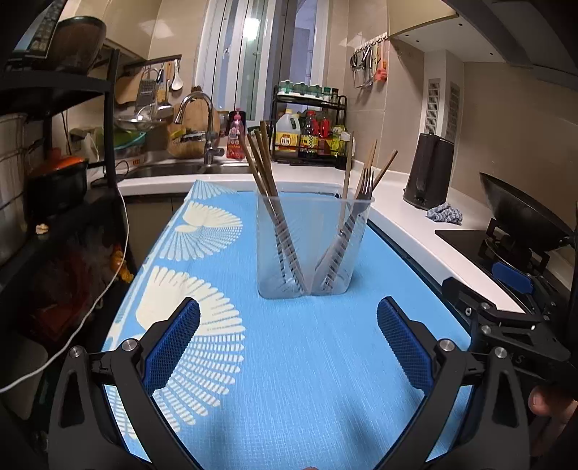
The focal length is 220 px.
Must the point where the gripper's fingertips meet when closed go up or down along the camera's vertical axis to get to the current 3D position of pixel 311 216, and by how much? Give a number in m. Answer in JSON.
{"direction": "up", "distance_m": 0.058}

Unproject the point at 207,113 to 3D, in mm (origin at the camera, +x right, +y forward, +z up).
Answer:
(-434, 989, 644)

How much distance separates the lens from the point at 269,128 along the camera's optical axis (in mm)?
1193

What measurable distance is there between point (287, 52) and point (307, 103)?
43.1 cm

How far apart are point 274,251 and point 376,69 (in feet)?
3.213

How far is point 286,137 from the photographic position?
1.033 meters

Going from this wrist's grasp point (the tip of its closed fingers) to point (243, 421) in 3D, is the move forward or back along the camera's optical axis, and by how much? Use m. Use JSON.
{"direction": "forward", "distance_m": 0.020}

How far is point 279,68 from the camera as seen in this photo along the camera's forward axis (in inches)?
42.43

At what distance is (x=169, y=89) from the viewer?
0.911 m

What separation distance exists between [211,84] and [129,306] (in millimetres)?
1337

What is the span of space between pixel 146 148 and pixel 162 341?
1334mm

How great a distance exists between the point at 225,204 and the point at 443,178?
67.1 cm

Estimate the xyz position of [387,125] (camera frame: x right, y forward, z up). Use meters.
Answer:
(0.420, 0.806, 0.470)

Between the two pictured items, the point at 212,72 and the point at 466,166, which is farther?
the point at 212,72

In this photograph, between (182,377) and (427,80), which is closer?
(182,377)

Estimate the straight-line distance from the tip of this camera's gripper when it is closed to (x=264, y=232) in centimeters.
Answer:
14.8

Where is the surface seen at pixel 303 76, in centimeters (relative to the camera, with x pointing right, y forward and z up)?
(8.8, 112.6, 98.9)

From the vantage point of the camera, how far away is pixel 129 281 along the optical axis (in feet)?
2.310

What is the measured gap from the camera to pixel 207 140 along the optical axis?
0.994m

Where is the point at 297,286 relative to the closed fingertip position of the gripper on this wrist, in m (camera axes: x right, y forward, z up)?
(0.012, 0.184, -0.039)

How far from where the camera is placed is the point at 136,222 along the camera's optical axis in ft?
2.240

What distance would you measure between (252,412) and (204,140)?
1137 mm

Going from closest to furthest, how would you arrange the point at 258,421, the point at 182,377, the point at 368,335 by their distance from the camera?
the point at 258,421 < the point at 182,377 < the point at 368,335

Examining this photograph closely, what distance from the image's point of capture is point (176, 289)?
0.292 meters

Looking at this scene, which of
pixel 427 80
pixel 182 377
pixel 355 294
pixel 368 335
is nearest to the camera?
pixel 182 377

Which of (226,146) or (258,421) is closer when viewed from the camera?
(258,421)

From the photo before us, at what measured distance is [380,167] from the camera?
0.897m
